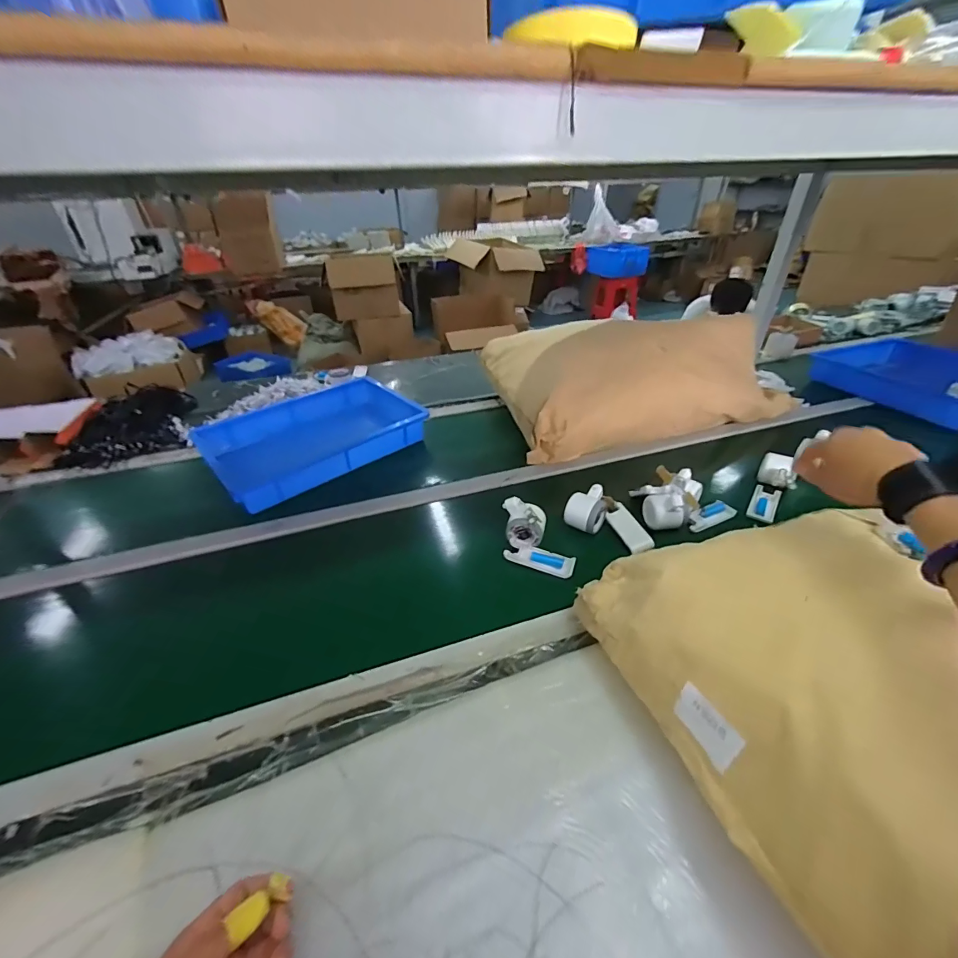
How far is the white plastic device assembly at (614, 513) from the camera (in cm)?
68.5
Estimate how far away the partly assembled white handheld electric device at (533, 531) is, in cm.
64.2
